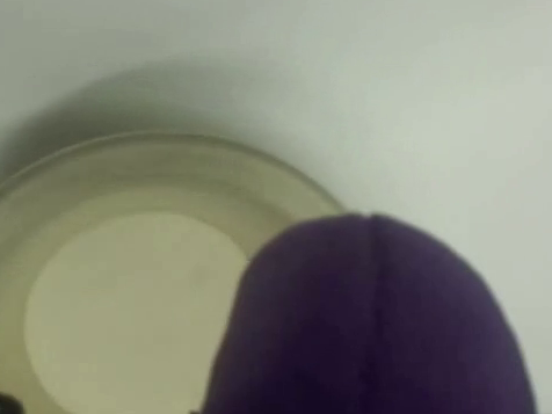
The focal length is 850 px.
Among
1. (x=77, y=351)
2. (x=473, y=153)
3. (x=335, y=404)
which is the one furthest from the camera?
(x=473, y=153)

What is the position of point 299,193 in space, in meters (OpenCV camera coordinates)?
(0.007, -0.004, 0.267)

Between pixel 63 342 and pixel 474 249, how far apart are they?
0.505ft

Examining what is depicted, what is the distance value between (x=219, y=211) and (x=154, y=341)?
5.6cm

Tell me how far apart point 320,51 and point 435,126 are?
50 millimetres

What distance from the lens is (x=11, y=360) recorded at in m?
0.29

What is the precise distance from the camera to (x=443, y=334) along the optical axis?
0.421 ft

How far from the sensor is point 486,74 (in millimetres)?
307

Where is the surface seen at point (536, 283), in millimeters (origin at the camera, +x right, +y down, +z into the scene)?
(96, 30, 339)

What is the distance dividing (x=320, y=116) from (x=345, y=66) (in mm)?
18

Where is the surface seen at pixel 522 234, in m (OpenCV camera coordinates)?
(0.088, 0.011, 0.330)

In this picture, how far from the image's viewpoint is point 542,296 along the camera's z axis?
13.41 inches

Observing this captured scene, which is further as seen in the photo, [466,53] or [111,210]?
[466,53]

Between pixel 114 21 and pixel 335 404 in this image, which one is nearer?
pixel 335 404

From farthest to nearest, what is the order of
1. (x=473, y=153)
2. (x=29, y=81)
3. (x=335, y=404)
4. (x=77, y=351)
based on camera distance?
(x=473, y=153) → (x=77, y=351) → (x=29, y=81) → (x=335, y=404)

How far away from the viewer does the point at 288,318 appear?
0.13m

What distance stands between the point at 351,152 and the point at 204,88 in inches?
2.23

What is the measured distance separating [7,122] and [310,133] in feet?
0.33

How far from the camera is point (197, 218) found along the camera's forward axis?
11.18 inches

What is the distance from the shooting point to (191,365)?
0.30 metres

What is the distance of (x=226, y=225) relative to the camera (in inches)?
11.23

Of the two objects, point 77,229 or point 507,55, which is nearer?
point 77,229

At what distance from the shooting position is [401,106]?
11.93 inches
